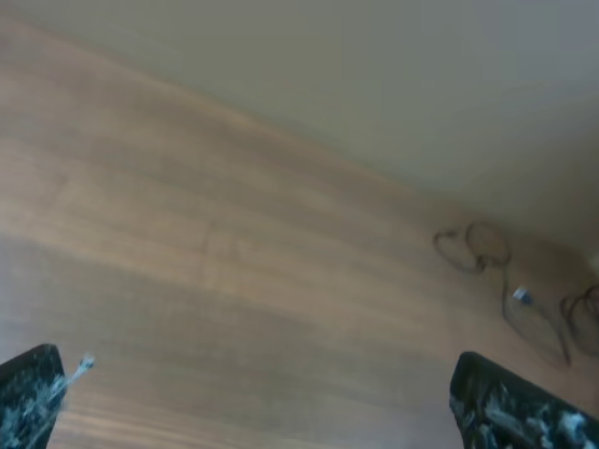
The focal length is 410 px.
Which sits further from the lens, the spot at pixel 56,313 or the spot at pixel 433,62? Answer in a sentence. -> Between the spot at pixel 433,62 and the spot at pixel 56,313, the greater distance from the camera belongs to the spot at pixel 433,62.
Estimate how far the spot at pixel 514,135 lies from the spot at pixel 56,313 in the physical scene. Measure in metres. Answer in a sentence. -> Taking depth into account, the spot at pixel 56,313 and the spot at pixel 514,135 are 0.781 metres apart.
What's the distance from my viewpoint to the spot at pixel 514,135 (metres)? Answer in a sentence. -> Seen from the camera, the spot at pixel 514,135 lies at a depth of 0.771 metres.
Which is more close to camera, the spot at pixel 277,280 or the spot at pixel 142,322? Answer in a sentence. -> Of the spot at pixel 277,280 and the spot at pixel 142,322, the shallower in depth is the spot at pixel 142,322.
